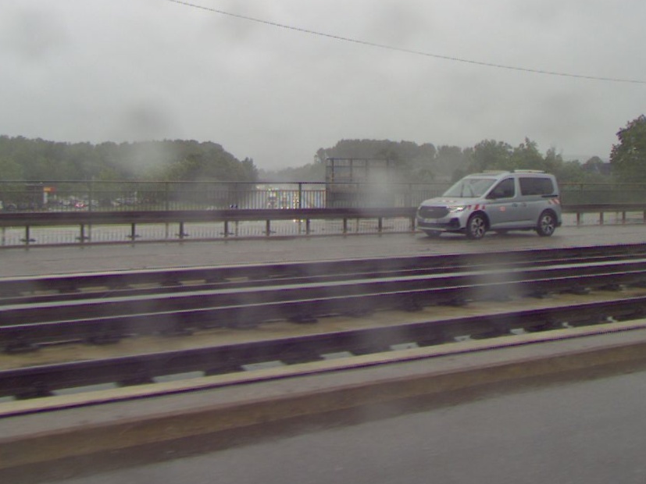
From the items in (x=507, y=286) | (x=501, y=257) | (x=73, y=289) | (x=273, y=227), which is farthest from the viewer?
(x=273, y=227)

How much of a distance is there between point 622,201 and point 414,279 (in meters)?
23.2

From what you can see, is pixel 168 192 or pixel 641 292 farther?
pixel 168 192

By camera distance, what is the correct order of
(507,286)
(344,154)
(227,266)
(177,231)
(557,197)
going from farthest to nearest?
1. (344,154)
2. (557,197)
3. (177,231)
4. (227,266)
5. (507,286)

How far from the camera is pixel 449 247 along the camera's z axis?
43.6ft

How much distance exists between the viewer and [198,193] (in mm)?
24034

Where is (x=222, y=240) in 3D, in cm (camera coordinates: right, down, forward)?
(-214, -3, 1609)

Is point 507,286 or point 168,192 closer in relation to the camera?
point 507,286

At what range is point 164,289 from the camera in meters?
7.76

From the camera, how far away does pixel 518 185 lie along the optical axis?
21.1 m

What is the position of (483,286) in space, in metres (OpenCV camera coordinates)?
(1.86, 0.49, 9.29)

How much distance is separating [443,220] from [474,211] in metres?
0.89

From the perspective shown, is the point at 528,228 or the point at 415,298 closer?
the point at 415,298

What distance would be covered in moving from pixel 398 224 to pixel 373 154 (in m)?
30.6

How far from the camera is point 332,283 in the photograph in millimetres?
8970

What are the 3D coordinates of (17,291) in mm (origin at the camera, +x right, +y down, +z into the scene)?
(-3178, 499, 7869)

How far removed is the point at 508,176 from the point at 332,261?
1073 cm

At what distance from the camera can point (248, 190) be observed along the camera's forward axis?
2511 centimetres

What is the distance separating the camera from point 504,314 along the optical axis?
740 centimetres

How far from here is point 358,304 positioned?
26.6 feet

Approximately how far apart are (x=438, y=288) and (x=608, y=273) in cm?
232

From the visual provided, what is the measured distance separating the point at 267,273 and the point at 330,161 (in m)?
44.0

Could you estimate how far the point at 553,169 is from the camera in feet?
74.7
